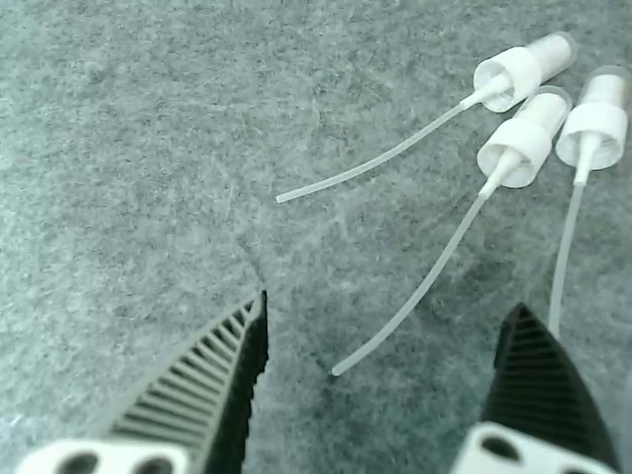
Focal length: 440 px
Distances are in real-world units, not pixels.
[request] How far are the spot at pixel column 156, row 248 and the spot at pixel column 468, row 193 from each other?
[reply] 12.5 centimeters.
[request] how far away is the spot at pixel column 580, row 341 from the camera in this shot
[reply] 15.6 centimeters.
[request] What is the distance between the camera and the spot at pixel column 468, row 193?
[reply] 17.6 centimeters.
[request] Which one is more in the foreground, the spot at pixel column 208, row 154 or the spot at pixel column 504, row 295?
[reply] The spot at pixel column 504, row 295.
